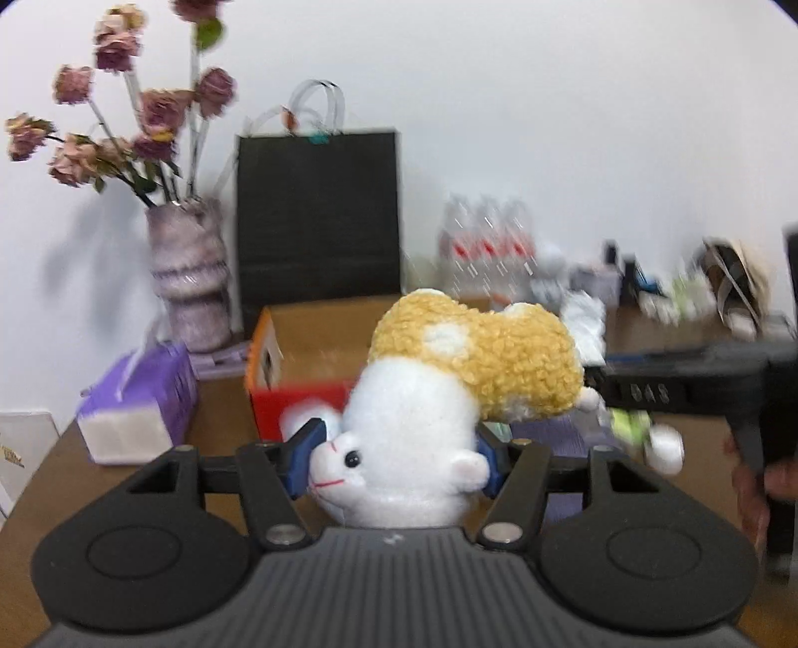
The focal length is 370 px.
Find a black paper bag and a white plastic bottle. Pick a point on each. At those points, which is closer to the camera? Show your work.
Black paper bag: at (317, 201), depth ≈ 52.5 cm
White plastic bottle: at (455, 242), depth ≈ 65.8 cm
Compare the depths: 52.5 < 65.8
Answer: black paper bag
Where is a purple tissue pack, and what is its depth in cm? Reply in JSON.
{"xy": [137, 412], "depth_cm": 26.0}
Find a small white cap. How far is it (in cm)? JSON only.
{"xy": [663, 448], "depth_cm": 25.7}
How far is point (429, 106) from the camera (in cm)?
61.3
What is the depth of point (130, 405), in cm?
25.8
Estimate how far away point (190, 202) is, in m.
0.461
